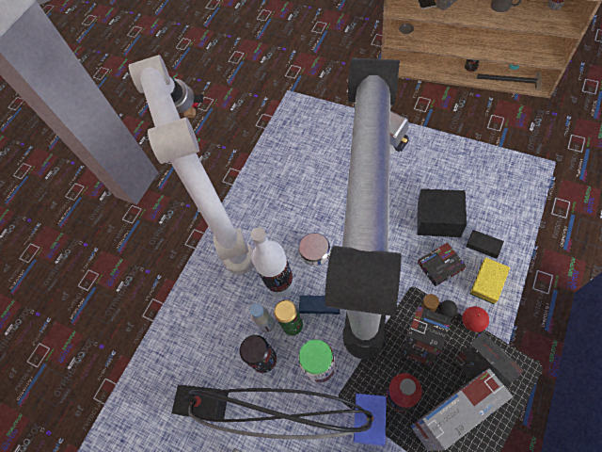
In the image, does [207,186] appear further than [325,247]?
No

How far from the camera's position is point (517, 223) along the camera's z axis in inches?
46.98

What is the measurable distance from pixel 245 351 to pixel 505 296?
0.644 metres

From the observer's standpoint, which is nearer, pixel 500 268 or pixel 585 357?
pixel 500 268

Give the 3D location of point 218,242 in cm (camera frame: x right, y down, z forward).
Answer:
(-20.1, 4.0, 110.4)

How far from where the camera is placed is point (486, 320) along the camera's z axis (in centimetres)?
104.4

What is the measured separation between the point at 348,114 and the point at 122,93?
1.787 meters

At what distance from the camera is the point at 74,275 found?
2.162 m

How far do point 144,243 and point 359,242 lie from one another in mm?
1830

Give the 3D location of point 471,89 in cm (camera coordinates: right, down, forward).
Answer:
(90.1, -71.8, 238.7)

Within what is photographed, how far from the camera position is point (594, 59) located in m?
2.382

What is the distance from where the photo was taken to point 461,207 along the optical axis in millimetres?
1146

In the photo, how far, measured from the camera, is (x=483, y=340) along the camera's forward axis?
89.6 cm

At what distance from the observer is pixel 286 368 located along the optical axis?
1.095m

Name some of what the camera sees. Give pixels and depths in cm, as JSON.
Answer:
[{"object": "box", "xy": [441, 264], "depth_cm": 113.8}, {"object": "can", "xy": [314, 249], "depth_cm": 118.9}, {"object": "block", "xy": [315, 305], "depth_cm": 113.3}]

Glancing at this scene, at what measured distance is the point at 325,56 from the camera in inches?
103.09

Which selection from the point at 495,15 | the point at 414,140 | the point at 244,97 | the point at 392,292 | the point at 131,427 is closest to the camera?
the point at 392,292

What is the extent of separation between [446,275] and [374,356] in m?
0.268
